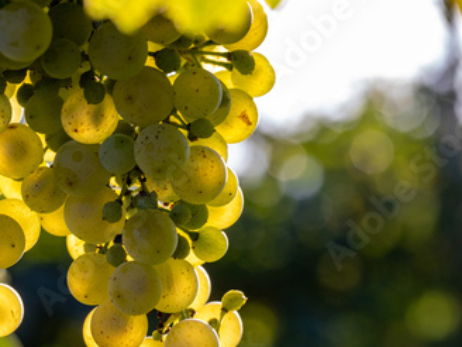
What's the green grape at (144,98)'s width? [meters] 0.014 m
Estimate depth: the green grape at (144,98). [meters] 0.225 m
